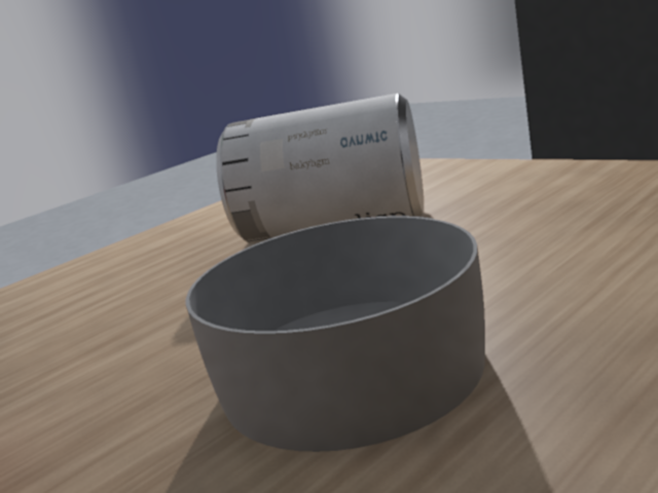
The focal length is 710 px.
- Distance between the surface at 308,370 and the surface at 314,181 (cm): 19.6
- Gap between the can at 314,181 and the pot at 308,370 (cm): 9.1
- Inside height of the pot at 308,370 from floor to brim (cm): 3.7
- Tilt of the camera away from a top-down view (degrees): 72
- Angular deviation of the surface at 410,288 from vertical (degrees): 6
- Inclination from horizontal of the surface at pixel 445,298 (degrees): 90
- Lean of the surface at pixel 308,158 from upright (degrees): 24
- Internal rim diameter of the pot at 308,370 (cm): 10.0
